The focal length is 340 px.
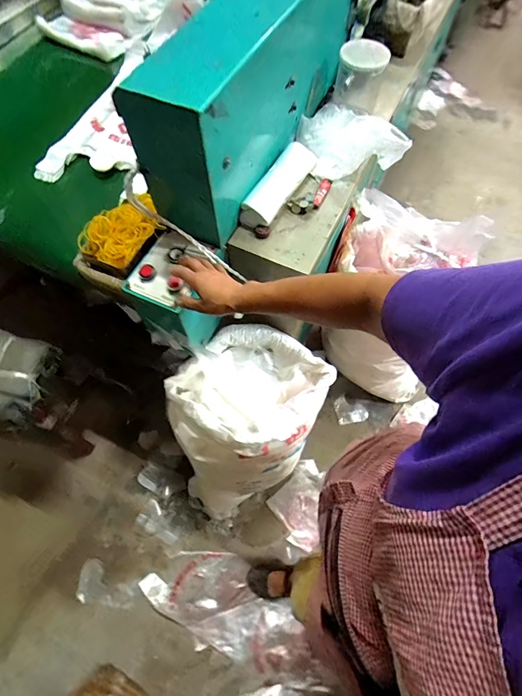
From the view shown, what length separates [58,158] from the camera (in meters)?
0.828

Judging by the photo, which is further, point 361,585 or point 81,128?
point 81,128

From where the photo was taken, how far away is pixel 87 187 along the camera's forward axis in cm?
84.3

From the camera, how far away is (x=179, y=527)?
1.110 meters

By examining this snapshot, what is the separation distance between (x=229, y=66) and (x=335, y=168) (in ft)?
0.867

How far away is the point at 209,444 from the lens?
30.82 inches

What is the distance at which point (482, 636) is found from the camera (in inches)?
7.47

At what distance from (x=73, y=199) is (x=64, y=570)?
3.604 feet

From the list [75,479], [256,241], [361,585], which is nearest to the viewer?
[361,585]

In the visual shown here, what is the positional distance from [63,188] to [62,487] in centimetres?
94.6

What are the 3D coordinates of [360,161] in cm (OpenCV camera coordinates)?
(20.9, -39.1, 71.2)

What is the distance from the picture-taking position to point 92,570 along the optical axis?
1058 millimetres

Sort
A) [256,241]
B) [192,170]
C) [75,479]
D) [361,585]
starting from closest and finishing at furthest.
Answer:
[361,585], [192,170], [256,241], [75,479]

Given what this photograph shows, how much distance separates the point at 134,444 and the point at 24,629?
1.921 feet

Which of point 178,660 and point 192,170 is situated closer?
point 192,170

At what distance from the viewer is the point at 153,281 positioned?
60.1 cm

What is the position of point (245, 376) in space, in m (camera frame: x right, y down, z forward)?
(-0.036, 0.067, 0.803)

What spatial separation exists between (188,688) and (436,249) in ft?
4.310

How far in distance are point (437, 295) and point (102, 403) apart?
1131 mm

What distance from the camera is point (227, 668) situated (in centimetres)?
96.3

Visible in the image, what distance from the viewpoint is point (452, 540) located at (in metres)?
0.218

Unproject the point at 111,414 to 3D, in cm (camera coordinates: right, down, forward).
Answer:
(-51.9, 23.1, 118.3)

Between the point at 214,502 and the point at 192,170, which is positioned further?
the point at 214,502
